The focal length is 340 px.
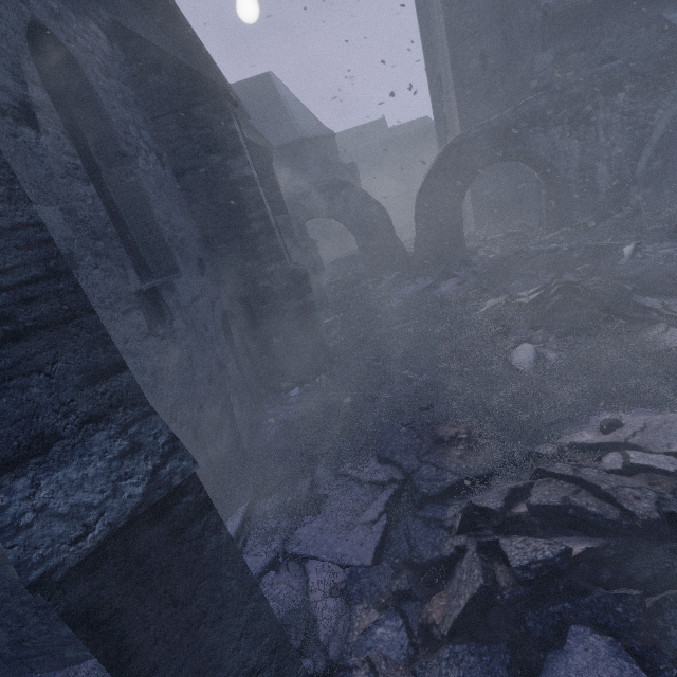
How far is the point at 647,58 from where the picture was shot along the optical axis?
937 centimetres

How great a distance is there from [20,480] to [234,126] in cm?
549

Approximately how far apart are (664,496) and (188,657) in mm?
2943

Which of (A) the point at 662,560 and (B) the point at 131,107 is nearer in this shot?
(A) the point at 662,560

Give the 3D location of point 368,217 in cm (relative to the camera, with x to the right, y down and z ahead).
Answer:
(109, -437, 1222)

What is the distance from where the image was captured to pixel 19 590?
2635 mm

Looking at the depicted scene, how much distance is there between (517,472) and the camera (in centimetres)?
303

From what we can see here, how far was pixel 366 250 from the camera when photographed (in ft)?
41.4

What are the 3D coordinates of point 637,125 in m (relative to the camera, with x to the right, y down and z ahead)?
(8.77, -6.26, 9.94)

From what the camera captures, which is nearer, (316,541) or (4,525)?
(4,525)

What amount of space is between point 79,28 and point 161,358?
13.1 feet

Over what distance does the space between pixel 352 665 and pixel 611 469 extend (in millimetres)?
2336

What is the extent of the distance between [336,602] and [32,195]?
382 centimetres

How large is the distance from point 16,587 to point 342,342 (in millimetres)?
5584

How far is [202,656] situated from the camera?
1.58 metres

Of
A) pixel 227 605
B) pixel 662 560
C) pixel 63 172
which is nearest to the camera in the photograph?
pixel 227 605

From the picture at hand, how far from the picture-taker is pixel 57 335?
1331 mm

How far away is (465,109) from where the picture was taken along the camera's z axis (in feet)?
49.9

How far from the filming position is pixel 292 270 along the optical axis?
6.02 meters

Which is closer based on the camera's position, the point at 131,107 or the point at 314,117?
the point at 131,107

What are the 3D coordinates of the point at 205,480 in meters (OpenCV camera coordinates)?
(-1.51, 1.62, 3.86)

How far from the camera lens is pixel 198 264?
5324mm

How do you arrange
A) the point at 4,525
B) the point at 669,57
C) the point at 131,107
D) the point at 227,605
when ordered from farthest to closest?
the point at 669,57 > the point at 131,107 > the point at 227,605 > the point at 4,525
